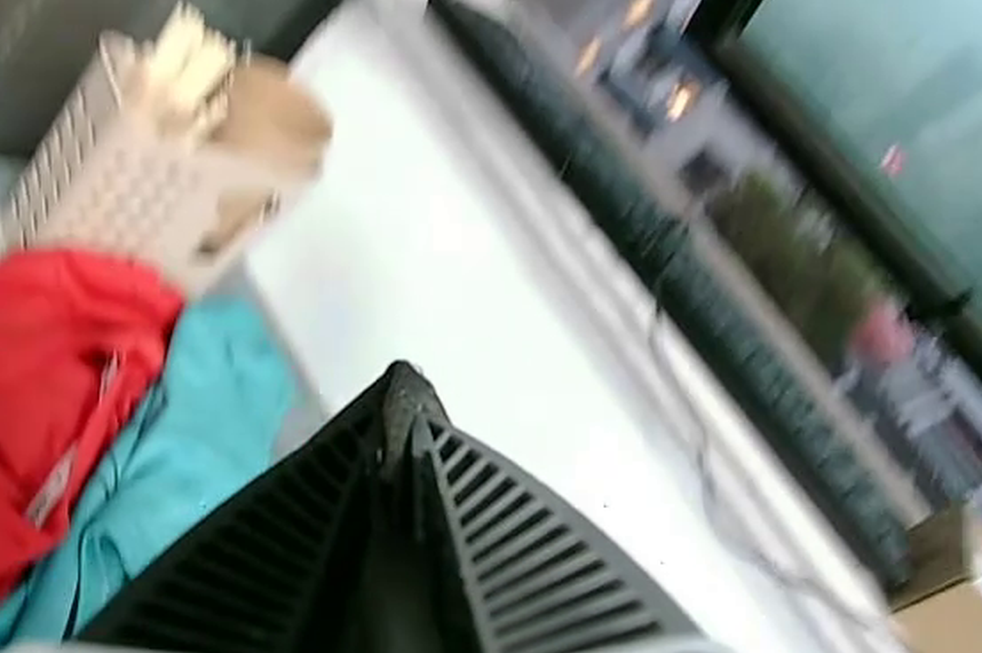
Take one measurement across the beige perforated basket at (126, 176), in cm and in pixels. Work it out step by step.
Physical size ≈ 15.3 cm
Edges: (46, 137), (300, 191)
Size in the image = √((300 − 46)² + (191 − 137)²) = 260 px
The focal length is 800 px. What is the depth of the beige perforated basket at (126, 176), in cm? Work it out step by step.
Distance from the camera = focal length × physical size ÷ size in the image = 800 × 15.3 ÷ 260 = 47.1 cm
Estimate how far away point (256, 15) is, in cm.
66.4
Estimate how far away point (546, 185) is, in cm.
54.1
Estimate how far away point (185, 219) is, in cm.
48.2
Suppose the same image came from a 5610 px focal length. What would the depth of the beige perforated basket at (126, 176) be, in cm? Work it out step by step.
Distance from the camera = focal length × physical size ÷ size in the image = 5610 × 15.3 ÷ 260 = 330.1 cm
